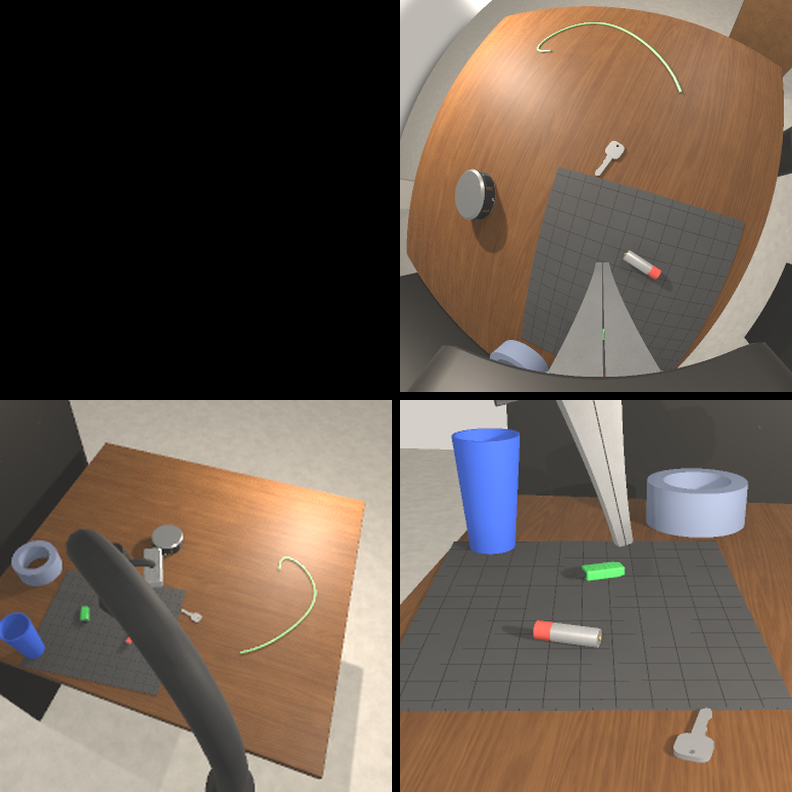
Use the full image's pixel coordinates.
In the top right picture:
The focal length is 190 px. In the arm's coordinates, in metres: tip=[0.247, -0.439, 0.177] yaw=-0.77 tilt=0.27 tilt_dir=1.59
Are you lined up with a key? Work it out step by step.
Key: pixel (611, 154)
Where the gripper would land: (614, 247)
Gap right in the picture ≈ -0.003 m
Gap up in the picture ≈ 0.122 m
Picture right, in the arm's axes = (cos(yaw), sin(yaw)) = (cos(-0.77), sin(-0.77)) = (0.718, -0.696)
Picture up, in the arm's axes = (-sin(yaw), cos(yaw)) = (0.696, 0.718)
Move = gap right * picture right + gap up * picture up = -0.003 * (0.718, -0.696) + 0.122 * (0.696, 0.718) = (0.083, 0.090) m
Target = tip + move = (0.247, -0.439) + (0.083, 0.090) = (0.330, -0.349) m
Distance to move = sqrt(0.083^2 + 0.090^2) = 0.122 m
Lined up (within 0.02 m)? 0.122 >= 0.02, so no
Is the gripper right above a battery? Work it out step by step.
Battery: pixel (642, 265)
Where the gripper would land: (614, 247)
Gap right in the picture ≈ 0.036 m
Gap up in the picture ≈ -0.018 m
Picture right, in the arm's axes = (cos(yaw), sin(yaw)) = (cos(-0.77), sin(-0.77)) = (0.718, -0.696)
Picture up, in the arm's axes = (-sin(yaw), cos(yaw)) = (0.696, 0.718)
Move = gap right * picture right + gap up * picture up = 0.036 * (0.718, -0.696) + (-0.018) * (0.696, 0.718) = (0.013, -0.038) m
Target = tip + move = (0.247, -0.439) + (0.013, -0.038) = (0.260, -0.477) m
Distance to move = sqrt(0.013^2 + (-0.038)^2) = 0.040 m
Lined up (within 0.02 m)? 0.040 >= 0.02, so no
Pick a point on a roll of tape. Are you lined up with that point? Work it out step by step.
Roll of tape: pixel (519, 356)
Where the gripper would land: (614, 247)
Gap right in the picture ≈ -0.160 m
Gap up in the picture ≈ -0.217 m
Picture right, in the arm's axes = (cos(yaw), sin(yaw)) = (cos(-0.77), sin(-0.77)) = (0.718, -0.696)
Picture up, in the arm's axes = (-sin(yaw), cos(yaw)) = (0.696, 0.718)
Move = gap right * picture right + gap up * picture up = -0.160 * (0.718, -0.696) + (-0.217) * (0.696, 0.718) = (-0.266, -0.044) m
Target = tip + move = (0.247, -0.439) + (-0.266, -0.044) = (-0.019, -0.483) m
Distance to move = sqrt((-0.266)^2 + (-0.044)^2) = 0.270 m
Lined up (within 0.02 m)? 0.270 >= 0.02, so no
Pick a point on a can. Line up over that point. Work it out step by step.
Can: pixel (475, 195)
Where the gripper would land: (614, 247)
Gap right in the picture ≈ -0.215 m
Gap up in the picture ≈ 0.068 m
Picture right, in the arm's axes = (cos(yaw), sin(yaw)) = (cos(-0.77), sin(-0.77)) = (0.718, -0.696)
Picture up, in the arm's axes = (-sin(yaw), cos(yaw)) = (0.696, 0.718)
Move = gap right * picture right + gap up * picture up = -0.215 * (0.718, -0.696) + 0.068 * (0.696, 0.718) = (-0.107, 0.198) m
Target = tip + move = (0.247, -0.439) + (-0.107, 0.198) = (0.140, -0.241) m
Distance to move = sqrt((-0.107)^2 + 0.198^2) = 0.225 m
Already lined up (within 0.02 m)? 0.225 >= 0.02, so no
